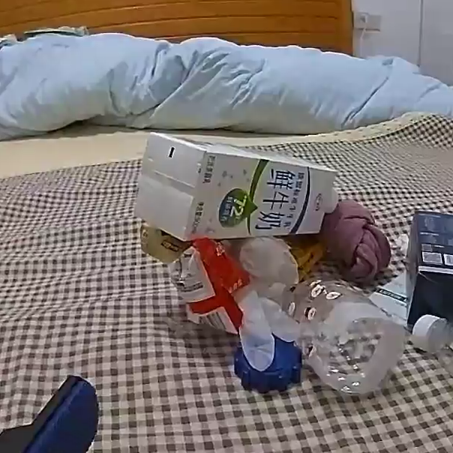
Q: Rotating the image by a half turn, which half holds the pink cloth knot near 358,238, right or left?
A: left
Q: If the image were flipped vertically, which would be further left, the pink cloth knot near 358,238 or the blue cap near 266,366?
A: the blue cap
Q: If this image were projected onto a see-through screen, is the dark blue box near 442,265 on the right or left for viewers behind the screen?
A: left
